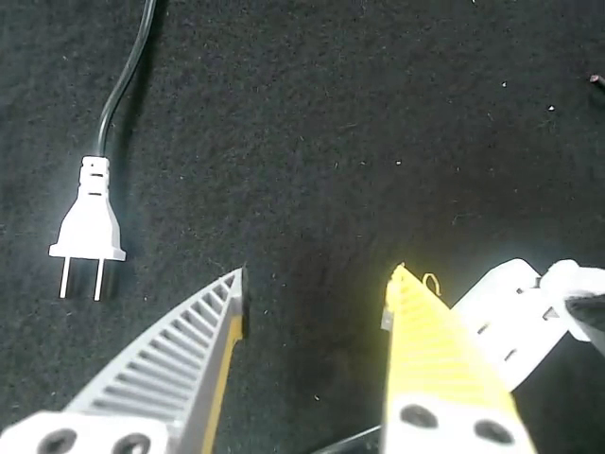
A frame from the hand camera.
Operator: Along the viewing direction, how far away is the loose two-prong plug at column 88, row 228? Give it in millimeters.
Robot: 153 millimeters
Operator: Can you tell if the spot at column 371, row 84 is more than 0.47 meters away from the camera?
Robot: no
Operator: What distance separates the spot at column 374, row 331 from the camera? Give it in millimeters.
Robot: 162 millimeters
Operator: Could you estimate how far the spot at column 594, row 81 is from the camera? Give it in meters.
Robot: 0.192 meters
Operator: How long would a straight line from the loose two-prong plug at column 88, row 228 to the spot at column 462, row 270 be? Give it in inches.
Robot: 5.6 inches
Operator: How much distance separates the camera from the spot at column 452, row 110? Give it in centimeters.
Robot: 18.7 centimeters
